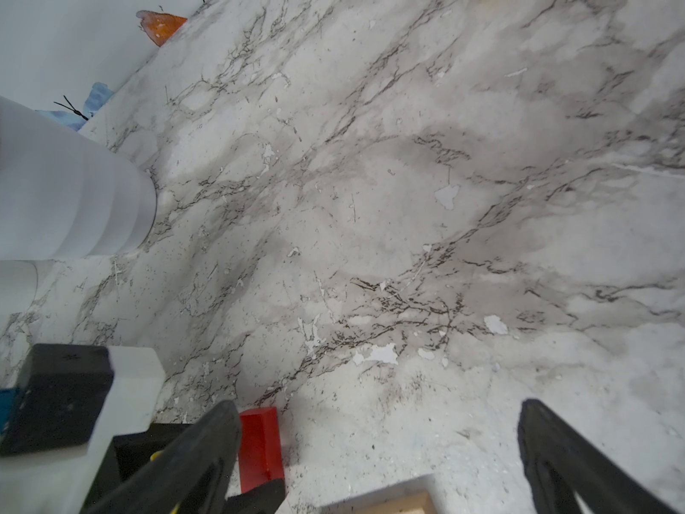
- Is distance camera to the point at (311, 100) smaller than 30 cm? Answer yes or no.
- Yes.
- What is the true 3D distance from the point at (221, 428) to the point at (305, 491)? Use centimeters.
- Approx. 16.2 cm.
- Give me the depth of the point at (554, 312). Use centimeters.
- Approx. 14.7 cm.
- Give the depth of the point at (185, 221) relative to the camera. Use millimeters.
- Approx. 314 mm.
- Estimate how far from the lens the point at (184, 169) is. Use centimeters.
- Approx. 32.3 cm.
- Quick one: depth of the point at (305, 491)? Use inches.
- Approx. 8.3 in.
